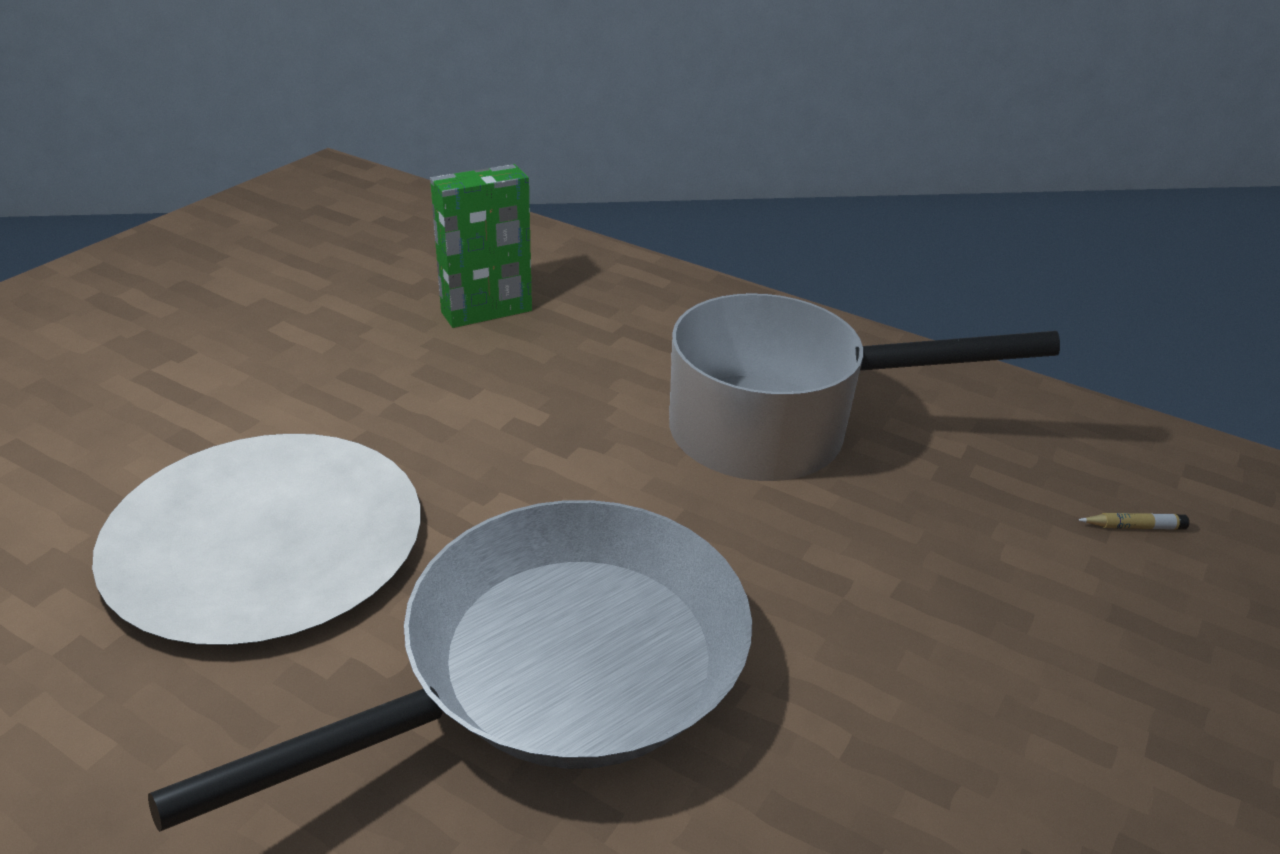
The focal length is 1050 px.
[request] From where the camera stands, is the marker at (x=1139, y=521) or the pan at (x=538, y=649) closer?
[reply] The pan.
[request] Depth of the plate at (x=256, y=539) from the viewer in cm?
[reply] 83.7cm.
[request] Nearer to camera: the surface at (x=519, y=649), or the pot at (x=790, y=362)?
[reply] The surface at (x=519, y=649).
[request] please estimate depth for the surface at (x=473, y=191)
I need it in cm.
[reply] 103.9cm.
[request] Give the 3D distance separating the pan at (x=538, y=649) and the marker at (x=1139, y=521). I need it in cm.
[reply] 51.9cm.
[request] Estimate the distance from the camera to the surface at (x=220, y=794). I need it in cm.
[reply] 58.5cm.
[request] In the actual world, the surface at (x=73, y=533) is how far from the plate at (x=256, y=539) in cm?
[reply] 14.7cm.
